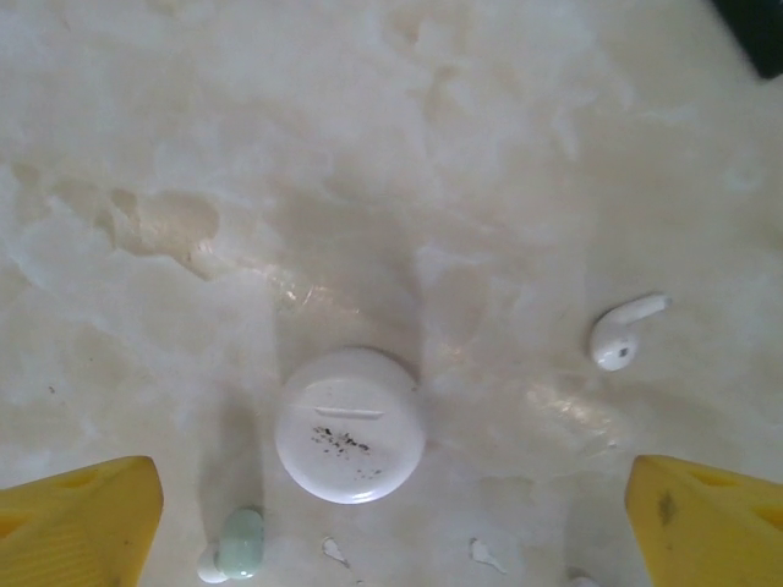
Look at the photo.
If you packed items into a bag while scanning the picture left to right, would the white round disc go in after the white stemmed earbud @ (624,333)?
no

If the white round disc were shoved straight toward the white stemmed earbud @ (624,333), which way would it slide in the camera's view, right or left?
right

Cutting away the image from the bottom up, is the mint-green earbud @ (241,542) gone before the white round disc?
yes

